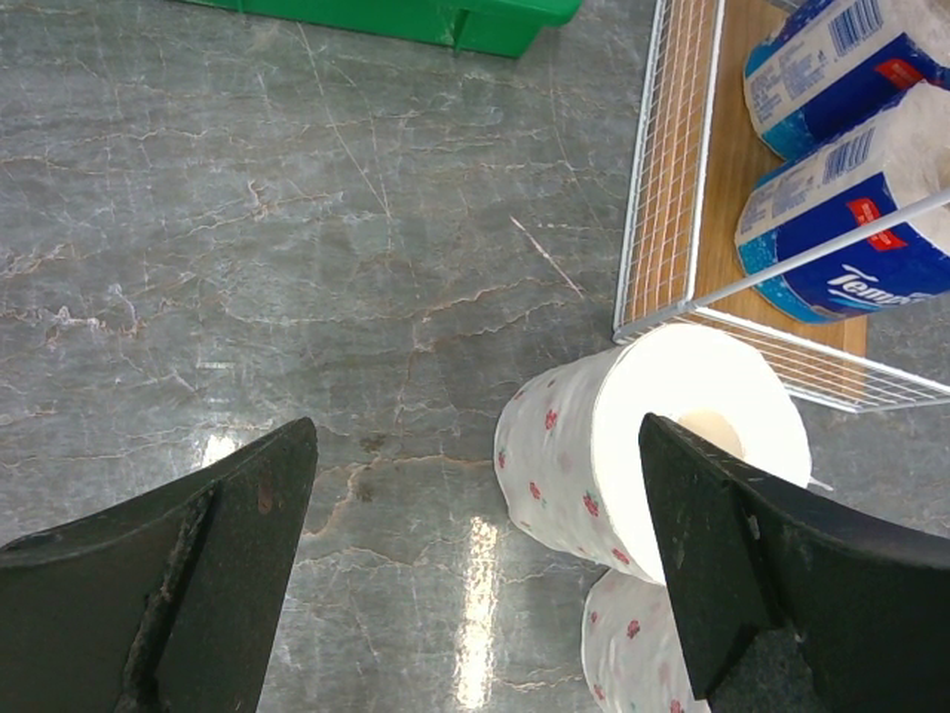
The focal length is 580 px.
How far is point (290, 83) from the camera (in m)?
0.333
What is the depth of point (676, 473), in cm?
12.1
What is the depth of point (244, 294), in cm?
30.6
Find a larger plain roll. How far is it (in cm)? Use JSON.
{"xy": [569, 430], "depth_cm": 24.3}
